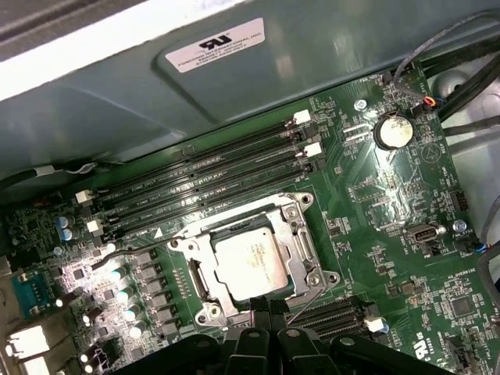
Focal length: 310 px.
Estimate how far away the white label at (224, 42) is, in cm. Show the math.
Physical span: about 3.0 cm
Opposite edges: (172, 63), (263, 28)
Span in the image = sqrt((263 - 172)^2 + (63 - 28)^2) = 97 px
Distance from the camera = focal length * physical span / span in the image = 310 * 3.0 / 97 = 9.6 cm
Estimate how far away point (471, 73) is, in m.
0.206
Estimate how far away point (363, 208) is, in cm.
20.2
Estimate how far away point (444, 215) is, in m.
0.199
